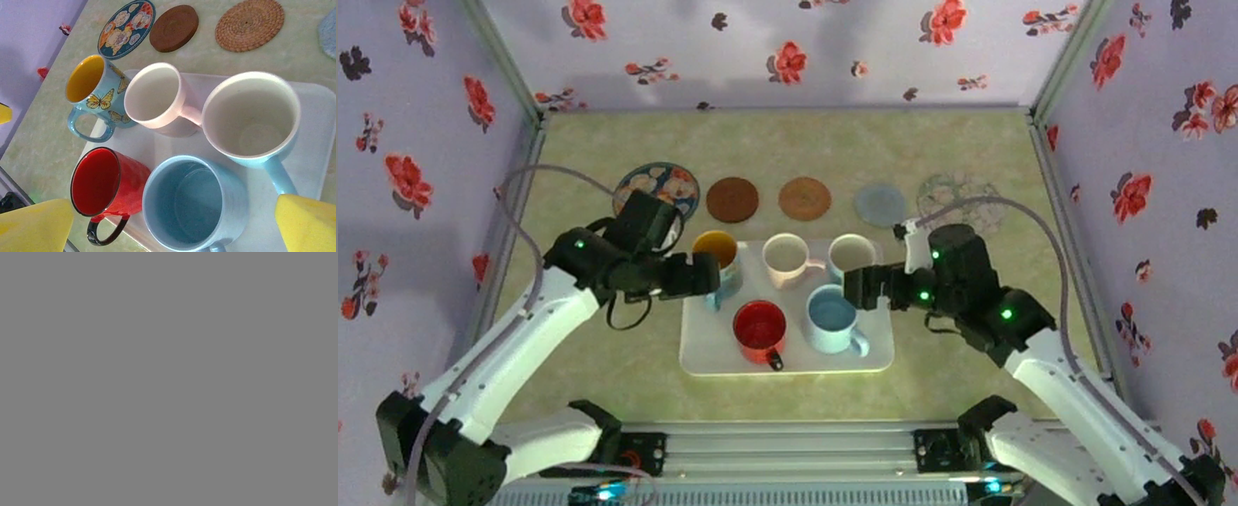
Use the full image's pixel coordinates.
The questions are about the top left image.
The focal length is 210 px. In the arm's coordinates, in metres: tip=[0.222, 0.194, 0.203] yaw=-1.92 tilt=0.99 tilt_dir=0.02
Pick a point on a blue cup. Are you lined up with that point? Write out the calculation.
Blue cup: pixel (191, 201)
Spot straight below the gripper: (241, 216)
Offset right in the picture ~ -0.071 m
Offset up in the picture ~ 0.022 m
Picture right, in the arm's axes = (cos(yaw), sin(yaw)) = (cos(-1.92), sin(-1.92)) = (-0.342, -0.940)
Picture up, in the arm's axes = (-sin(yaw), cos(yaw)) = (0.940, -0.342)
Move = offset right * picture right + offset up * picture up = -0.071 * (-0.342, -0.940) + 0.022 * (0.940, -0.342) = (0.045, 0.059) m
Goal = tip + move = (0.222, 0.194) + (0.045, 0.059) = (0.267, 0.253) m
Distance to move = sqrt(0.045**2 + 0.059**2) = 0.074 m
Lined up (within 0.02 m)? 0.074 >= 0.02, so no
